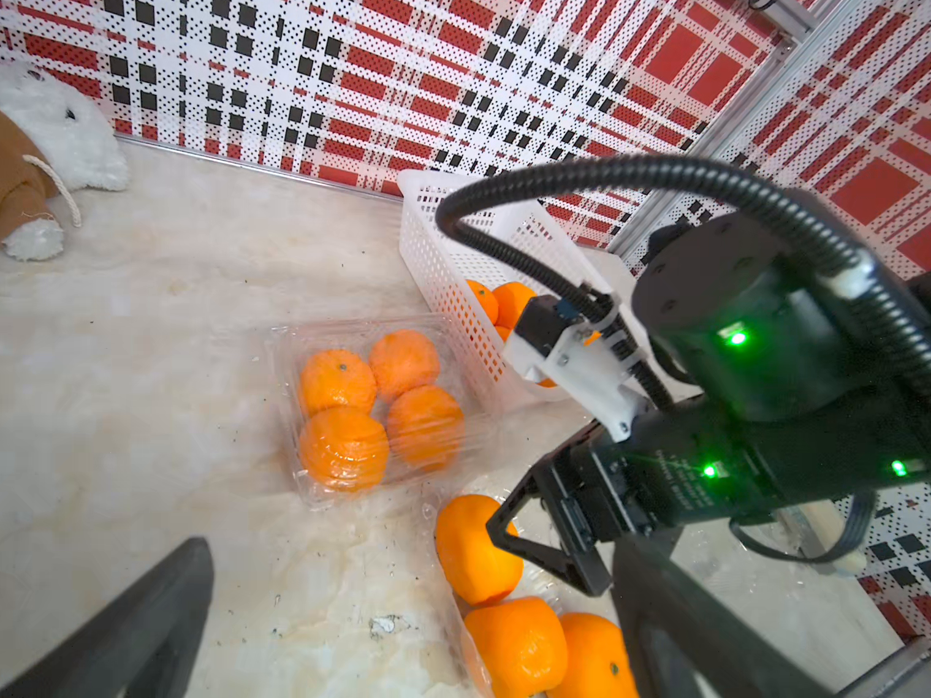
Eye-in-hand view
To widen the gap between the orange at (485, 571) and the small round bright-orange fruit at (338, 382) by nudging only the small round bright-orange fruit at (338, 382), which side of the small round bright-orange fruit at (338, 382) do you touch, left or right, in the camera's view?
right
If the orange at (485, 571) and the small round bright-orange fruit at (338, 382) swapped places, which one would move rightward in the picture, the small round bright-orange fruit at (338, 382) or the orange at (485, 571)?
the small round bright-orange fruit
